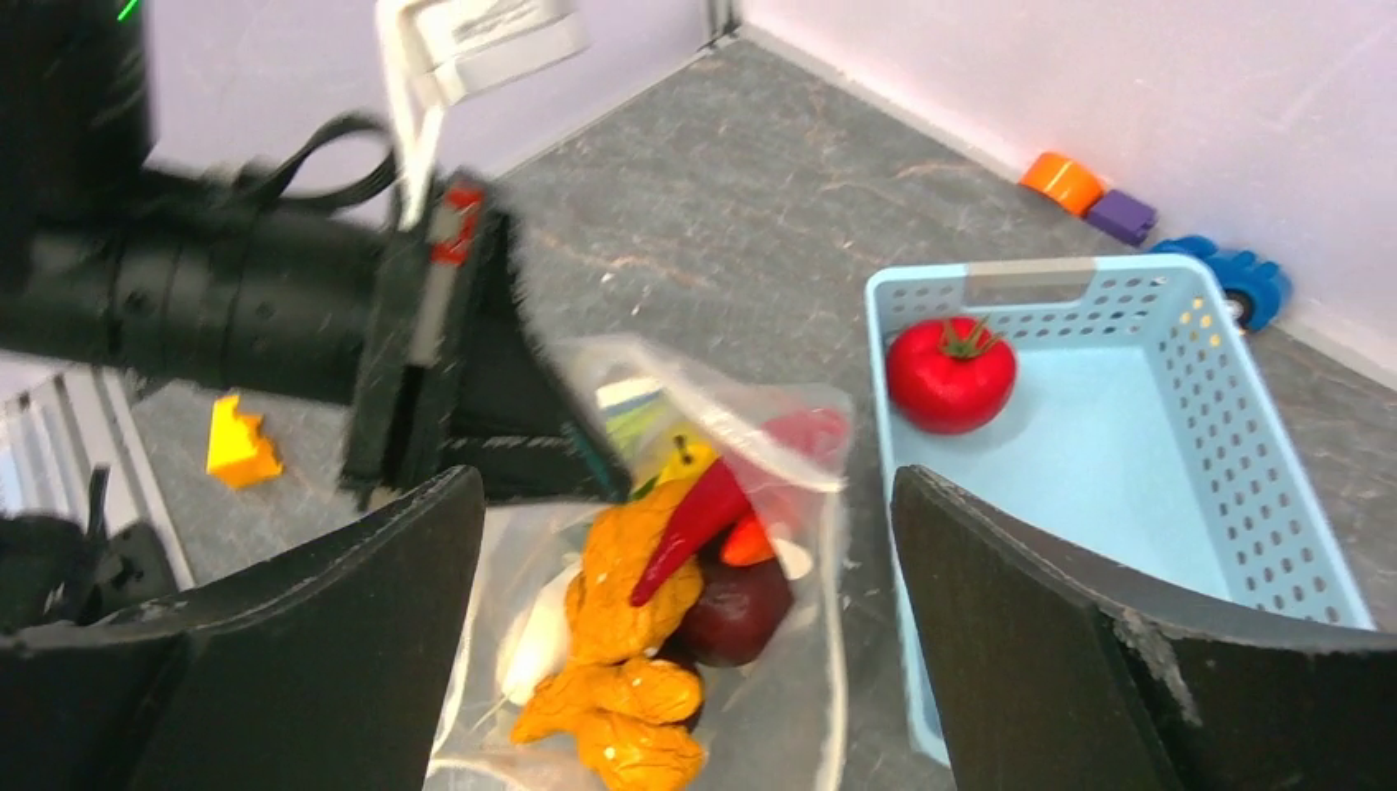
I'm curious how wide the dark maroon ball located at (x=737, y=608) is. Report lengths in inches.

Around 1.6 in.

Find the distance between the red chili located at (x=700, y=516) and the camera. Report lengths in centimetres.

Around 29.5 cm.

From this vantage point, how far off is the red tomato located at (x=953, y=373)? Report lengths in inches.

Around 17.5 in.

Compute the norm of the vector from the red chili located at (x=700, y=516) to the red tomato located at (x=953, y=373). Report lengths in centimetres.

Around 22.7 cm.

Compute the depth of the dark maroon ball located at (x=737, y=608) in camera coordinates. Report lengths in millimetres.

Around 314 mm.

